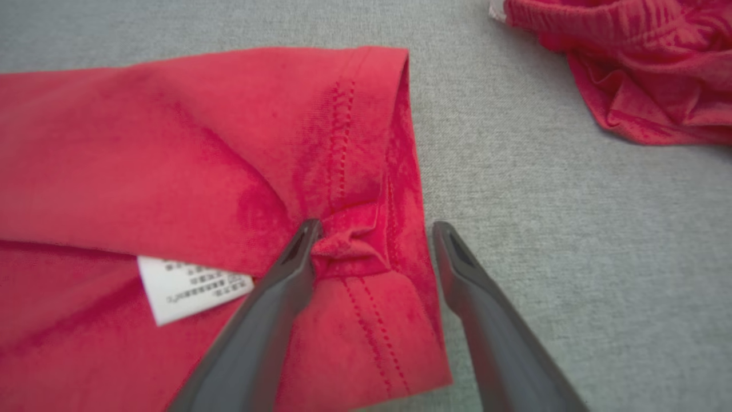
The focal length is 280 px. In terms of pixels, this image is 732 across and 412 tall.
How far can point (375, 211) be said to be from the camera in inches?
3.78

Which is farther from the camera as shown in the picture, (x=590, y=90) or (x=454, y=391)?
(x=590, y=90)

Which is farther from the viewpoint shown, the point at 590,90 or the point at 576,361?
the point at 590,90

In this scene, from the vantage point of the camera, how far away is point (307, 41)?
0.143m

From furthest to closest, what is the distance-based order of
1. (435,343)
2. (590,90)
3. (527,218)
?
(590,90) → (527,218) → (435,343)

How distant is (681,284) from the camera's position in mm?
98

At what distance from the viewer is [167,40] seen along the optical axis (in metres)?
0.142

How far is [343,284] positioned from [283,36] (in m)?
0.131

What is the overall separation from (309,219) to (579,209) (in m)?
0.103

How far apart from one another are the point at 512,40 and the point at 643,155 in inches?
3.35

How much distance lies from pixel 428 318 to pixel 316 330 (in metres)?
0.035

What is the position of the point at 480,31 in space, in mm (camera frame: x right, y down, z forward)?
(61, -96, 153)

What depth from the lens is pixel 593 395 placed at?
84 mm

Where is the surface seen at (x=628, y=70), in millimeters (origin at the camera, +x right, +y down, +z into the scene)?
(113, -60, 118)

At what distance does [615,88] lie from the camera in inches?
5.00

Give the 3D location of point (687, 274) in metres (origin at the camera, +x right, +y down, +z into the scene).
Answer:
(0.119, 0.026, 0.100)

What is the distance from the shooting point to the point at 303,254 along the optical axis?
0.085 meters

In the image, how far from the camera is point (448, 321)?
0.307ft

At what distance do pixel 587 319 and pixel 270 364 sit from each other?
0.327 ft

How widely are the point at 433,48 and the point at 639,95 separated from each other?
95mm

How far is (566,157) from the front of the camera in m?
0.118

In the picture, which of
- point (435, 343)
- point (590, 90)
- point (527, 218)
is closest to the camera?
point (435, 343)
